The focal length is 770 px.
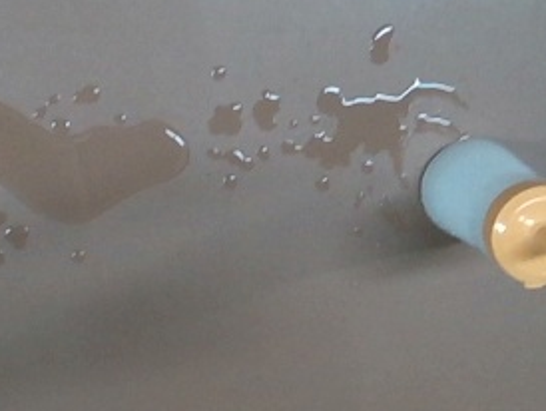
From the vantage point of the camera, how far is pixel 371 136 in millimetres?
566

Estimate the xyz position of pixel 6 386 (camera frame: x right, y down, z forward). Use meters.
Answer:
(-0.216, 0.146, 0.602)

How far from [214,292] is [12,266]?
6.24 inches

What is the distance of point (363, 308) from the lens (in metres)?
0.590

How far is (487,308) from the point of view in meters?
0.589

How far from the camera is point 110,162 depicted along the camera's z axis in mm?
569

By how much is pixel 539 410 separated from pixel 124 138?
0.374m

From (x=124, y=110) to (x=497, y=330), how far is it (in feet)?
1.053

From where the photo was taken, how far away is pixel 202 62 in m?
0.556

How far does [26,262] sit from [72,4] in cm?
19.8

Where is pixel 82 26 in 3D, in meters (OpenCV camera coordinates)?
(-0.139, -0.129, 0.550)

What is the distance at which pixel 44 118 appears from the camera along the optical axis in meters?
0.563

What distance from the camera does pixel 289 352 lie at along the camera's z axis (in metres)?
0.596

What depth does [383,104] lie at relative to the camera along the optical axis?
562mm

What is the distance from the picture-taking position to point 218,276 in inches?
23.02

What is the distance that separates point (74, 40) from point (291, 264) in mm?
230

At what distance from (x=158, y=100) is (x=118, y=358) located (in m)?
0.204

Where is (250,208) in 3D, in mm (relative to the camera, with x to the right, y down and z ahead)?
(-18, 2, 575)
